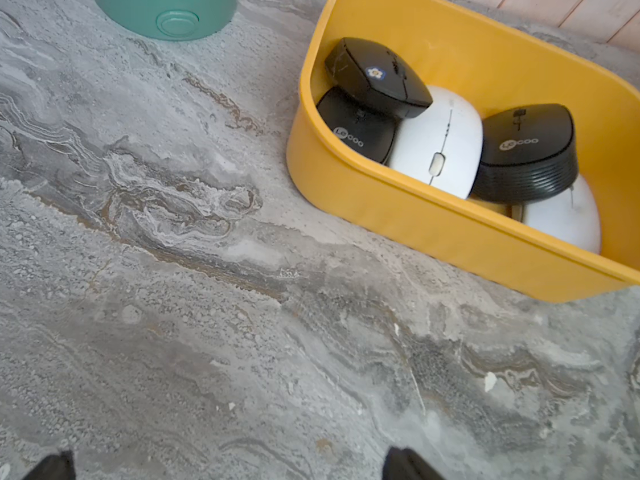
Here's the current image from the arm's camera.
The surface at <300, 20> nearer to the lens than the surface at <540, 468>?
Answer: no
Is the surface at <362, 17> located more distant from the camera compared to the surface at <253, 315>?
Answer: yes
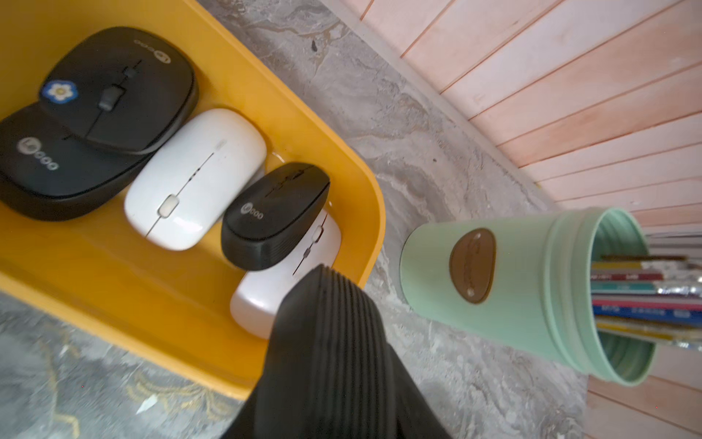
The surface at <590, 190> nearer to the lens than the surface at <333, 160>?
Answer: no
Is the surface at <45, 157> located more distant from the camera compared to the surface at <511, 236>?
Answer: no
